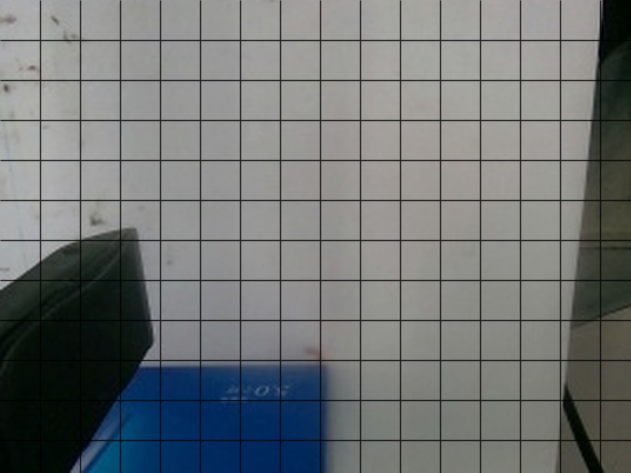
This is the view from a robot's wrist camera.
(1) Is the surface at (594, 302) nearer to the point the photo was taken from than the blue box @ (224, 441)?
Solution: no
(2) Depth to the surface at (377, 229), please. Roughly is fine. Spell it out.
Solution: twenty-seven centimetres
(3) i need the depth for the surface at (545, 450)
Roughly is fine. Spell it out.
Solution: thirty centimetres
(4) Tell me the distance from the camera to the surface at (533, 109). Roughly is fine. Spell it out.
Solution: twenty-five centimetres
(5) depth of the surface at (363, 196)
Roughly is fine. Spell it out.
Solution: twenty-seven centimetres
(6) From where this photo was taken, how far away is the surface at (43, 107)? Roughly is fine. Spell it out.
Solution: twenty-six centimetres
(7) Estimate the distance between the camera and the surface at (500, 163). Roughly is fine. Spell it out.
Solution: twenty-six centimetres
